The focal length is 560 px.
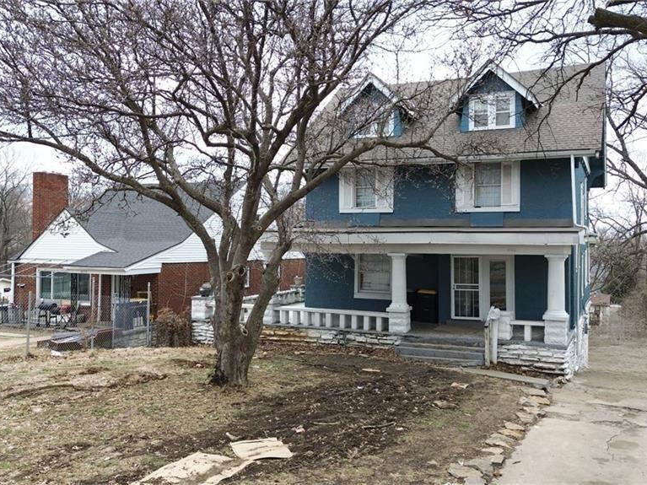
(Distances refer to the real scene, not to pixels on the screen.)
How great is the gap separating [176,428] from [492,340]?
25.0 feet

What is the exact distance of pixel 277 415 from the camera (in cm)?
761

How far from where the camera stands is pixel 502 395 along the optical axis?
955 centimetres

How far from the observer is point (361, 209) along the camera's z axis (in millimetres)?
15612

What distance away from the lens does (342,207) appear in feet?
52.1

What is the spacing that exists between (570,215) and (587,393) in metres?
4.50

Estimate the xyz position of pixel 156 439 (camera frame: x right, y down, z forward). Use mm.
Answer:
(-1897, 2251, 6449)

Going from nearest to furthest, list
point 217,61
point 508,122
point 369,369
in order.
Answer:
point 217,61 < point 369,369 < point 508,122

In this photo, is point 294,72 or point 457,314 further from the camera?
point 457,314

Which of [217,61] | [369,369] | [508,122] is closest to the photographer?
[217,61]

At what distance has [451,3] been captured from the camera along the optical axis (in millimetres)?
6545

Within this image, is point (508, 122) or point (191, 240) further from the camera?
point (191, 240)

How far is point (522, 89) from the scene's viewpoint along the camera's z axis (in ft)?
44.0

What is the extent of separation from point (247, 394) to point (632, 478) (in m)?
5.40

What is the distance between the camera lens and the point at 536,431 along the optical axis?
7.66 meters

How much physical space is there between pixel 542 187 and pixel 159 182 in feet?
30.0

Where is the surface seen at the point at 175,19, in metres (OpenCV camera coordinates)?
(-2.08, -3.16, 8.00)

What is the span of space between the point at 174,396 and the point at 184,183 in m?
3.58

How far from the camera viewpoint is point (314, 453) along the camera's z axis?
6.05 meters

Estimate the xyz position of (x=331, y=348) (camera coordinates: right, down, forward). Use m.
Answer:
(0.22, 2.67, 13.96)

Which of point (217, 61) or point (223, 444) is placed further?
point (217, 61)

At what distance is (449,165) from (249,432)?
31.2ft

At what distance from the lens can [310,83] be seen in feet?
26.9
